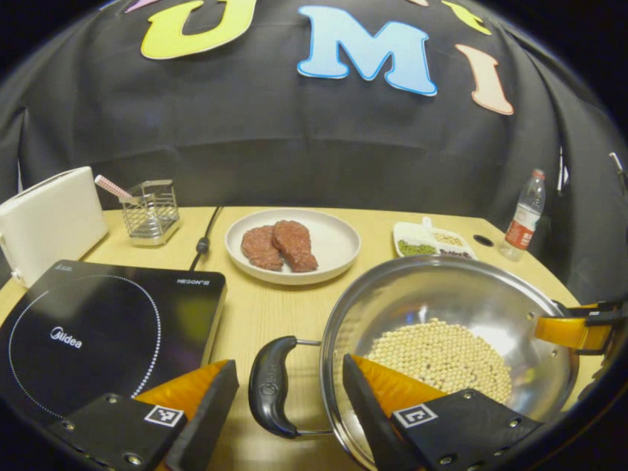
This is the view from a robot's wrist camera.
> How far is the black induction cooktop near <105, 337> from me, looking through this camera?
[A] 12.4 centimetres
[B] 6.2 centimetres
[A]
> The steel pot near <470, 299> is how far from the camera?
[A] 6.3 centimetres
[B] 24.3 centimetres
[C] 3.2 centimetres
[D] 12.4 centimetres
[B]
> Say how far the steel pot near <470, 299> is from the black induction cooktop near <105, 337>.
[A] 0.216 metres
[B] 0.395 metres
[B]
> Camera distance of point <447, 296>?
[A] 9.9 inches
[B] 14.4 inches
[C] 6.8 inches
[A]
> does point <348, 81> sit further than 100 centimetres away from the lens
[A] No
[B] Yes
[A]
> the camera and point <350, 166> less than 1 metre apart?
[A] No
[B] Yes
[B]
